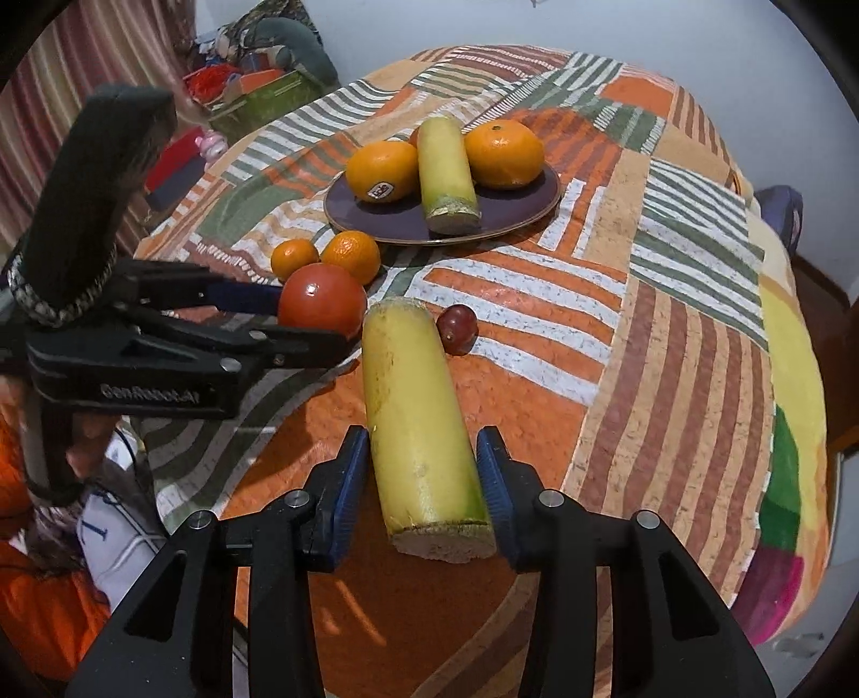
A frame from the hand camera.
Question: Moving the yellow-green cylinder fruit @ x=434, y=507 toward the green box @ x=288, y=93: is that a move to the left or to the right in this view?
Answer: left

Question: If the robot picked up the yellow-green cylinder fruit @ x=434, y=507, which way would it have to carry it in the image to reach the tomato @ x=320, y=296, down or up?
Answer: up

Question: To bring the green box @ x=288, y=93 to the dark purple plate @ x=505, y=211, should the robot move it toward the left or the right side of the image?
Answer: right

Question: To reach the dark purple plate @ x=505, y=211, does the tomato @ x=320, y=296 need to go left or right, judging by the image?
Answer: right

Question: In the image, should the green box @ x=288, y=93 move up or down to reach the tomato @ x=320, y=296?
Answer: down

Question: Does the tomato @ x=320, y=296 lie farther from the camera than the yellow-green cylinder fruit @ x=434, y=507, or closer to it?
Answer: farther

